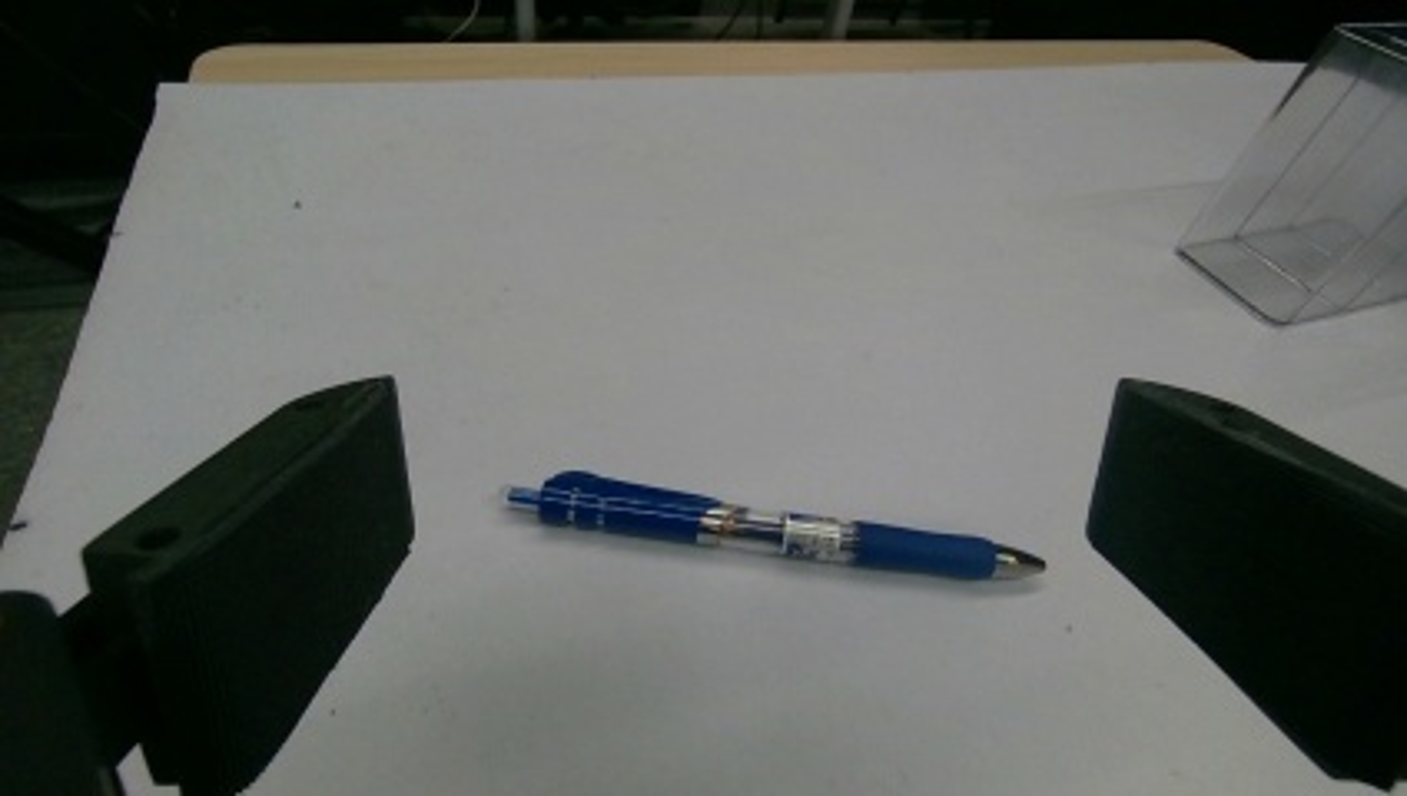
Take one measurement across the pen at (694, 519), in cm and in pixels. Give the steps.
True span ≈ 14.9 cm
Endpoints: (506, 488), (1026, 574)
Span in the image = √((1026 - 506)² + (574 - 488)²) = 527 px
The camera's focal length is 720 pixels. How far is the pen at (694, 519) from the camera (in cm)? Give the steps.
Distance from the camera = focal length × true span / span in the image = 720 × 14.9 / 527 = 20.4 cm
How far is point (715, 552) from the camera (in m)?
0.20
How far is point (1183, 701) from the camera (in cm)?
18.8
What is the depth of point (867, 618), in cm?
19.3
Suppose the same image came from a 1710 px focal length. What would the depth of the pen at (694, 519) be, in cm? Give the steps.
Distance from the camera = focal length × true span / span in the image = 1710 × 14.9 / 527 = 48.3 cm
